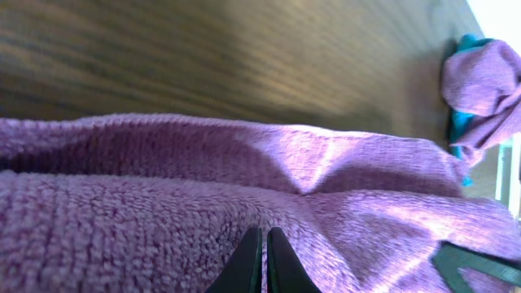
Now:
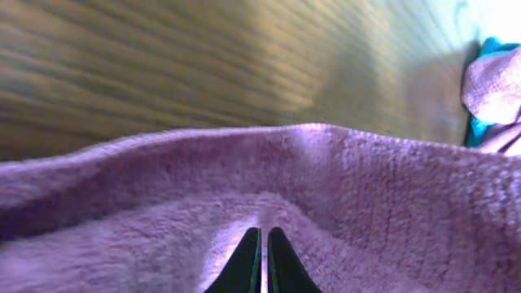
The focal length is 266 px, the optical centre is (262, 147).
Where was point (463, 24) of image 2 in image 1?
[438, 24]
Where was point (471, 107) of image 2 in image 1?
[450, 100]
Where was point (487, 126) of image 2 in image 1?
[467, 118]
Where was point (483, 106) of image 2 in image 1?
[460, 98]
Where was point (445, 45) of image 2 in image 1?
[423, 44]
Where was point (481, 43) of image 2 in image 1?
[457, 40]
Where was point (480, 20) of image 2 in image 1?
[455, 19]
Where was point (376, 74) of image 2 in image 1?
[357, 70]
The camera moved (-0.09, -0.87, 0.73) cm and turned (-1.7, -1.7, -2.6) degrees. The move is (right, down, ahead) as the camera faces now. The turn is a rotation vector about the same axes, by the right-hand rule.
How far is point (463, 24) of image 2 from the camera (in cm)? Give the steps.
Same point in image 1: (438, 24)
Lens distortion: small
Corrected for the turn = (438, 24) rotated by (1.7, 1.7, 2.6) degrees = (458, 20)
Shift in x = 458 − 463 = -5 px, too small to triangulate
Estimated depth ≈ 31.1 cm
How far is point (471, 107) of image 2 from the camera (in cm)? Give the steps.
Same point in image 1: (450, 100)
Lens distortion: small
Corrected for the turn = (450, 100) rotated by (1.7, 1.7, 2.6) degrees = (465, 100)
Shift in y = 100 − 107 = -7 px, too small to triangulate
Estimated depth ≈ 32.2 cm
